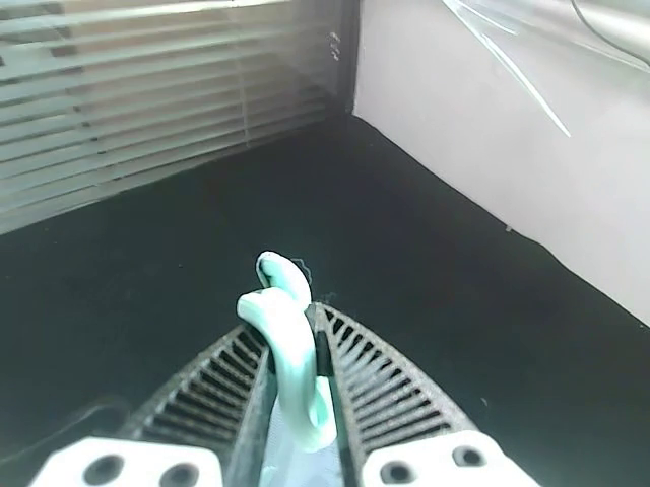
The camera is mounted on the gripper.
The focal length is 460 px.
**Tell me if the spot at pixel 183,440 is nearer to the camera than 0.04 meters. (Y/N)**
N

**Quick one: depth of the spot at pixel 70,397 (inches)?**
14.8 inches

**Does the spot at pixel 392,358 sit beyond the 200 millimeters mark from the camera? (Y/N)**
N

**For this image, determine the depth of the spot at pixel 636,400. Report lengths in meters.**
0.400 meters

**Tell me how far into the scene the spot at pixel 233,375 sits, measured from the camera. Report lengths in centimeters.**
10.5 centimeters

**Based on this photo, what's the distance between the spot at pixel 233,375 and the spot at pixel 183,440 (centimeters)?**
2.3 centimeters

